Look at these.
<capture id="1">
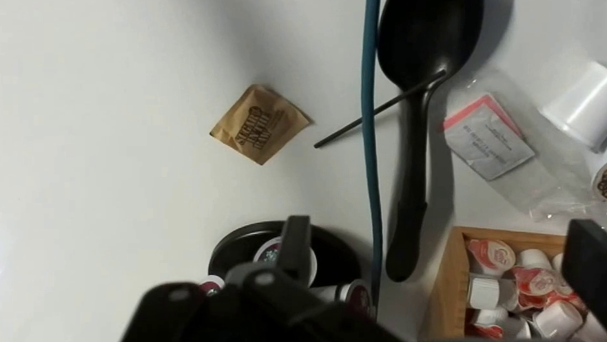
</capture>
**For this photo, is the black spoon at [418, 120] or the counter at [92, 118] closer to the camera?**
the black spoon

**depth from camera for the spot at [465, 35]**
28.1 cm

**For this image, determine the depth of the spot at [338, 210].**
40.8 cm

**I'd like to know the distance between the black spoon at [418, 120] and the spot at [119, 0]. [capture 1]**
20.9 cm

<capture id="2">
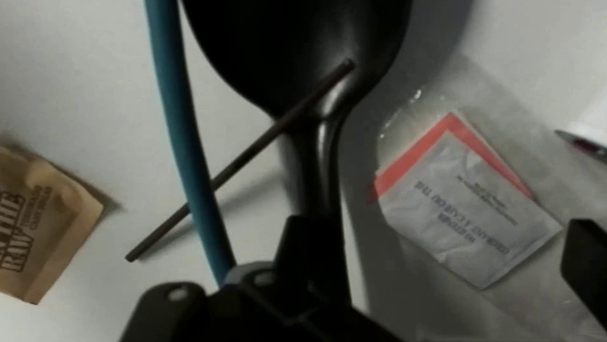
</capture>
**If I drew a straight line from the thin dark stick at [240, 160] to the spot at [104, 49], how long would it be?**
5.6 cm

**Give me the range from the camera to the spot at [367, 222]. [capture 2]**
18.3 cm

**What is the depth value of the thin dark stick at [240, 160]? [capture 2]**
17.1 cm

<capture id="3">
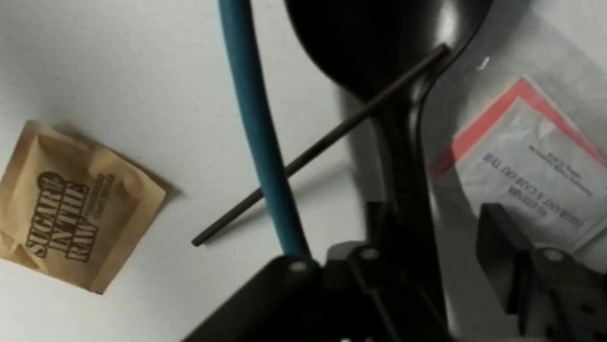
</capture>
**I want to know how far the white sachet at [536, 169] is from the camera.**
16.3 cm

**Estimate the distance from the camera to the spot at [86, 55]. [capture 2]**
16.2 cm

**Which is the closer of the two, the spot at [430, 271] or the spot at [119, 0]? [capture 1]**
the spot at [119, 0]

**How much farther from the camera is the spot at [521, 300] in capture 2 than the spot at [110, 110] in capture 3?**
2.7 cm

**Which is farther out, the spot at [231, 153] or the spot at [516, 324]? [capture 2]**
the spot at [516, 324]

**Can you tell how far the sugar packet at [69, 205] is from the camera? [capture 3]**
17.9 cm

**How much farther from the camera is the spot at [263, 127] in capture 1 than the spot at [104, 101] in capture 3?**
19.1 cm

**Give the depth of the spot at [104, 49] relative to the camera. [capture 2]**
16.1 cm

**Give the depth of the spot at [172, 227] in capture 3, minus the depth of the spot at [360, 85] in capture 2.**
3.9 cm

